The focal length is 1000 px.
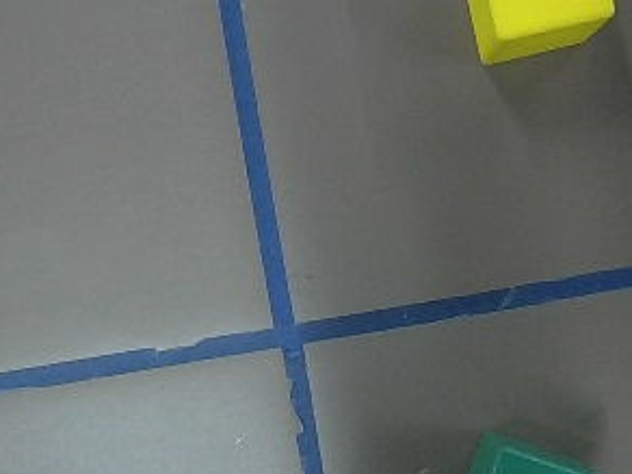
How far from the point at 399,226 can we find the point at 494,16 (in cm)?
10.2

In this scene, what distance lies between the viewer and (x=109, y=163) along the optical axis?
476 mm

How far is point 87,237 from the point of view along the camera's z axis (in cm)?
47.4

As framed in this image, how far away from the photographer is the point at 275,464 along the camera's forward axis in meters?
0.468

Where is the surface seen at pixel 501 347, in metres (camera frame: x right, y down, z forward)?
(0.087, 0.052, 0.469)

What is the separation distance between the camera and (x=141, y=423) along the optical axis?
47.0cm

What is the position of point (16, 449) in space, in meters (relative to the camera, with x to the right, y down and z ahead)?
(-0.143, 0.101, 0.470)

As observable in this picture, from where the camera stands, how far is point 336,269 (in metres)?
0.472

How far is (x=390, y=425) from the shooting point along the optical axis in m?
0.468

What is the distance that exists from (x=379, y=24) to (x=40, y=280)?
0.650 feet

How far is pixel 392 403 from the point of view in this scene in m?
0.469

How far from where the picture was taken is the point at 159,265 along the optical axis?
0.473 metres

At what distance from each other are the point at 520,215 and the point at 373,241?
69 millimetres

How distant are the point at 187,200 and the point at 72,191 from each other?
0.177ft

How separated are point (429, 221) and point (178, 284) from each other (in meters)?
0.121

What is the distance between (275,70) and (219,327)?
12.2 centimetres

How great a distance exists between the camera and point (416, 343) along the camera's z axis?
47.0 cm

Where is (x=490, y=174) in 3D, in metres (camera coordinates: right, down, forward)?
(0.081, -0.029, 0.473)
